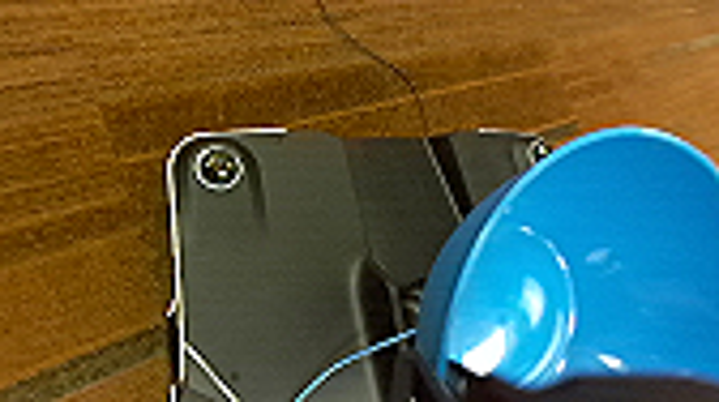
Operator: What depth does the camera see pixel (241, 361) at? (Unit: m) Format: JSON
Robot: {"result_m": 0.407}
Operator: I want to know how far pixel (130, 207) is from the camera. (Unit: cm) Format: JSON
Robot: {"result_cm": 69.2}
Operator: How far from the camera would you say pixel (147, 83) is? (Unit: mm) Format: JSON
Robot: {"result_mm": 759}
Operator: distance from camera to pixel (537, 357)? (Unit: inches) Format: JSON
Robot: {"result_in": 7.5}
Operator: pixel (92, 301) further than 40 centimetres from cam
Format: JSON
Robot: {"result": true}
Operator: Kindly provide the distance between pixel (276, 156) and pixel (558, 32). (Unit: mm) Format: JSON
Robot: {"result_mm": 1222}
